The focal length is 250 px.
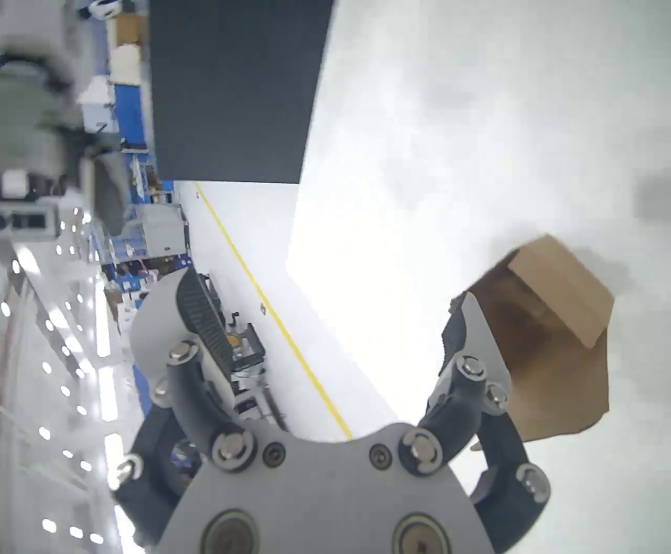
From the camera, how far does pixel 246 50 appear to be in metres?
0.76

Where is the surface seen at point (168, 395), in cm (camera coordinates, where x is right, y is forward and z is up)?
(-5.0, 7.6, -3.6)

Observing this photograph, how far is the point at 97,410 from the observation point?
4.51 meters

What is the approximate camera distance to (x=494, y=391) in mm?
82

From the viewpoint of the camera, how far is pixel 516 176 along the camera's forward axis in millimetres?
247

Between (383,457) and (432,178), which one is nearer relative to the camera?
(383,457)

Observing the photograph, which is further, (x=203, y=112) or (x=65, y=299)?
(x=65, y=299)

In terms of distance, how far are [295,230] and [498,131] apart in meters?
0.44

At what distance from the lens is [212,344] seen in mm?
97

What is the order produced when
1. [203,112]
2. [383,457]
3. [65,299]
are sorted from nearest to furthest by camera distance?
[383,457]
[203,112]
[65,299]

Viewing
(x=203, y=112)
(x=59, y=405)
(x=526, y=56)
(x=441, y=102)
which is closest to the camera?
(x=526, y=56)

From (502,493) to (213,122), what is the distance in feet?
3.53

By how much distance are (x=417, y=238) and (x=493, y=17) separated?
0.812ft

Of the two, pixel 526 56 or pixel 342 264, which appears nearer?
pixel 526 56

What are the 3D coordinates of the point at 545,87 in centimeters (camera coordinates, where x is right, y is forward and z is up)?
(20.2, 21.0, 17.8)

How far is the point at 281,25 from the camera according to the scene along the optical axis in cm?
76.8

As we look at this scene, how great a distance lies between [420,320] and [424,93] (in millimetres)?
304

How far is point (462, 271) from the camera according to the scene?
314 millimetres

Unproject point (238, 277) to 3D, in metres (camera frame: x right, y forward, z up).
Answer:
(-1.108, 3.109, 0.041)

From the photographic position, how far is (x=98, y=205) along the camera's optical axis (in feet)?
0.55

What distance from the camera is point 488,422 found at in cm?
7.8

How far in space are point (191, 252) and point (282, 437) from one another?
6045 millimetres

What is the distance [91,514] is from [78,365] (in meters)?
2.70
